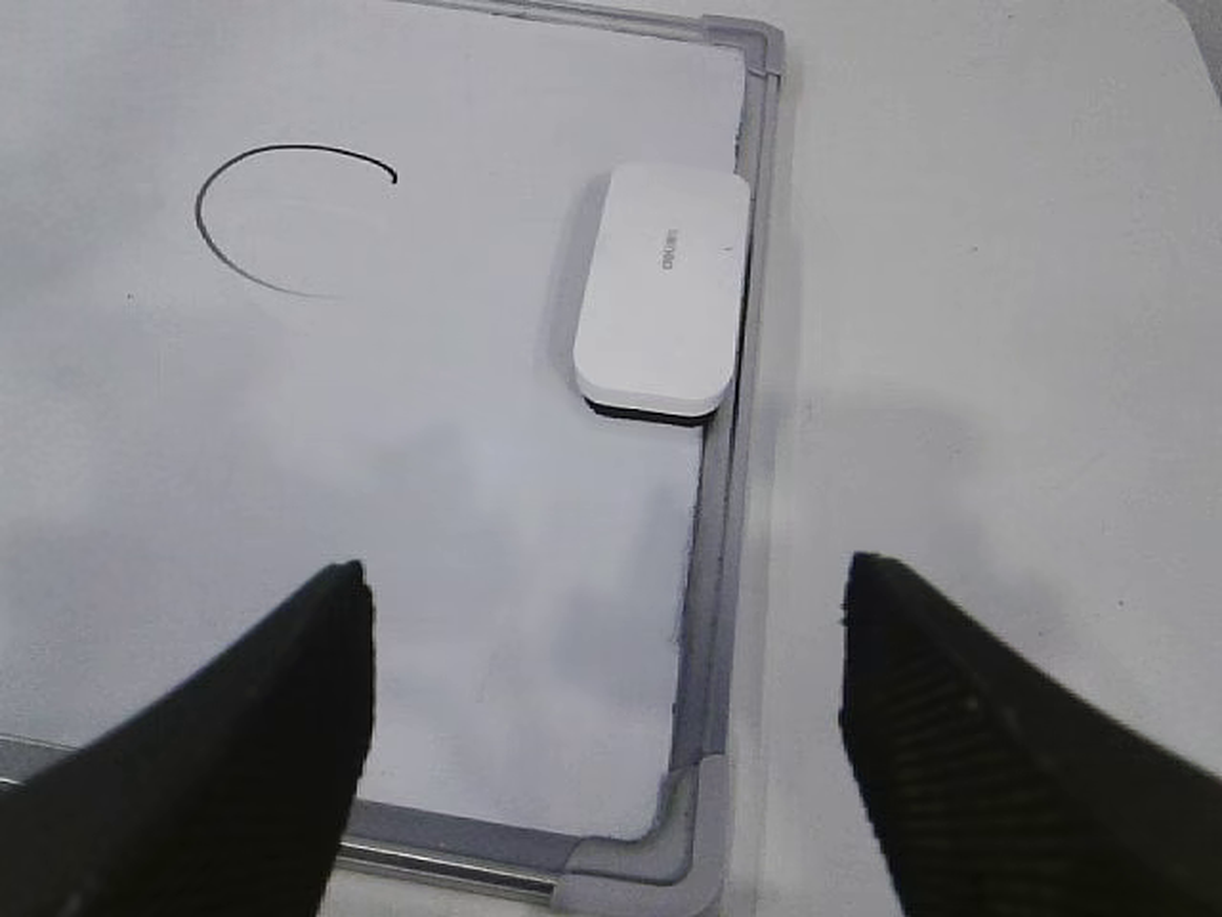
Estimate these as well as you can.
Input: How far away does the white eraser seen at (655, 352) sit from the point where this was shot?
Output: About 35.5cm.
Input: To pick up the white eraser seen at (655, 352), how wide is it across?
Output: About 6.1cm.
